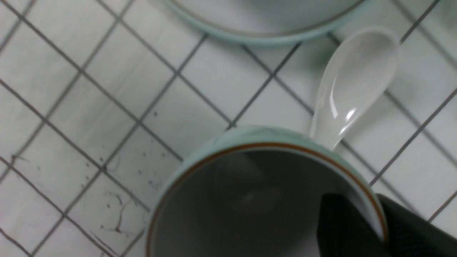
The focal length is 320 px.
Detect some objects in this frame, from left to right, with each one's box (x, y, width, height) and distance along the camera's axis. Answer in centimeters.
1. light green plate: [165, 0, 205, 45]; 19.3 cm
2. white ceramic spoon: [310, 28, 90, 122]; 19.8 cm

